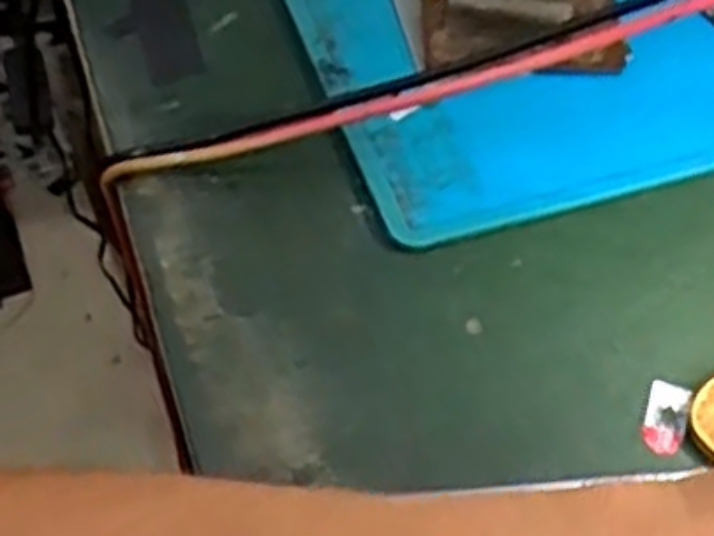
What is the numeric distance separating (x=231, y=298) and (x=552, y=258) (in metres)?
0.089

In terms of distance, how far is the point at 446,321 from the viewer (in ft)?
0.986

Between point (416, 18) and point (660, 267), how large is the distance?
111mm

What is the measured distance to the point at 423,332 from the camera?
11.74 inches

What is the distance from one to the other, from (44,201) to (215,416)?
1.004 meters

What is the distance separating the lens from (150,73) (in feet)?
1.138

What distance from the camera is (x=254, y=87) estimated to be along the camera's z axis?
13.63 inches

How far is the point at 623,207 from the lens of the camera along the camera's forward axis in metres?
0.325

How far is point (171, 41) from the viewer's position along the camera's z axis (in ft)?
1.163

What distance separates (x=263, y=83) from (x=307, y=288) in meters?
0.077

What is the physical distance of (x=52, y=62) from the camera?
1.083 metres

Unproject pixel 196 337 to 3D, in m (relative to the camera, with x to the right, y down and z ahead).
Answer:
(-0.042, 0.018, 0.295)

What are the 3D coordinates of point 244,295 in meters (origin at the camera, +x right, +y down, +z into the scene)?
(-0.030, 0.007, 0.302)

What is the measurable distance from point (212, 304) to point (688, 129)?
0.489ft

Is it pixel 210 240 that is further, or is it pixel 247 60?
pixel 247 60

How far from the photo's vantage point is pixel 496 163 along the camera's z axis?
0.328 meters

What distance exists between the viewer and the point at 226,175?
32.4 cm

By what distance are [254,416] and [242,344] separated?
2.1cm

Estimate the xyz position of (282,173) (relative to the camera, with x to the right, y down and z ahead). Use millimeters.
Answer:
(-21, -27, 329)

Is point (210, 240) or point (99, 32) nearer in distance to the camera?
point (210, 240)
